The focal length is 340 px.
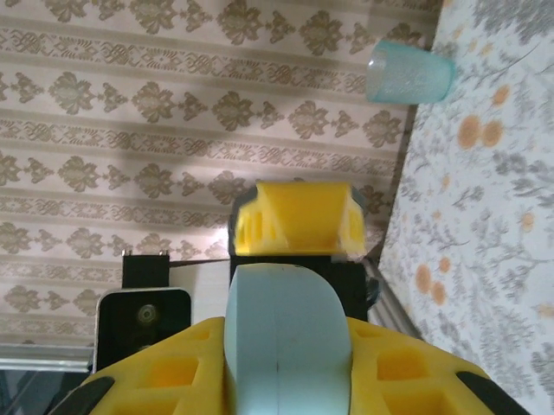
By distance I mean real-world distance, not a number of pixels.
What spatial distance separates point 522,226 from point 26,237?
799 mm

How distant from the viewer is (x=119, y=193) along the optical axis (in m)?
0.634

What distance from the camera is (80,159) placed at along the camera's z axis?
23.88 inches

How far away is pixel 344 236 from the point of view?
0.113 meters

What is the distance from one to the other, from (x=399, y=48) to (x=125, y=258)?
1.325ft

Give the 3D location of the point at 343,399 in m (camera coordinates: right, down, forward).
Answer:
(0.013, 0.038, 0.067)

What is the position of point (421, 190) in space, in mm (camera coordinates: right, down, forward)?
(209, -24, 497)

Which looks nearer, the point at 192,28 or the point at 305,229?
the point at 305,229

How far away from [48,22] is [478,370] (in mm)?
692

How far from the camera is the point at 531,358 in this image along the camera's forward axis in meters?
0.286

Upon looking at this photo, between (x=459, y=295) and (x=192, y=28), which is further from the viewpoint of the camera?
(x=192, y=28)

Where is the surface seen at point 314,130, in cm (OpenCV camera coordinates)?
(6.4, -14.0, 61.3)

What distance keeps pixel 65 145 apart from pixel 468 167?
63.9cm

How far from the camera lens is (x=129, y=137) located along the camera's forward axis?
1.963 feet

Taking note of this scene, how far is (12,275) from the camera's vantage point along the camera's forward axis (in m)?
0.682

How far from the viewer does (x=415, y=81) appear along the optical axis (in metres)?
0.423

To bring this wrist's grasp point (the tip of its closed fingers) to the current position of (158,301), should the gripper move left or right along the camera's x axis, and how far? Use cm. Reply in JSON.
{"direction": "left", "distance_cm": 5.6}

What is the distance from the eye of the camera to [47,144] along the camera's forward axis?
593 mm

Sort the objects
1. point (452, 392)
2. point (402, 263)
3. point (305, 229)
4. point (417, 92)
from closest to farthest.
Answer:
point (452, 392)
point (305, 229)
point (417, 92)
point (402, 263)

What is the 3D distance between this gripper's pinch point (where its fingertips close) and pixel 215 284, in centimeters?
9.5

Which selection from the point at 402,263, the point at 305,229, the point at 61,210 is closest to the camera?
the point at 305,229

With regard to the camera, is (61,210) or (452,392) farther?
(61,210)

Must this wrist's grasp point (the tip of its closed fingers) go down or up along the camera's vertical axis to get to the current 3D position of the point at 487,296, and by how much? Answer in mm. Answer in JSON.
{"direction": "down", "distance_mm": 57}

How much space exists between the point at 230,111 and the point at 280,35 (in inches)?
5.92

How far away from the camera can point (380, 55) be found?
43.4 cm

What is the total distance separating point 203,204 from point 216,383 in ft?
1.983

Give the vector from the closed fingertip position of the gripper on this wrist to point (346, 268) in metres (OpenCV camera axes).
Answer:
(0.032, -0.006, 0.072)
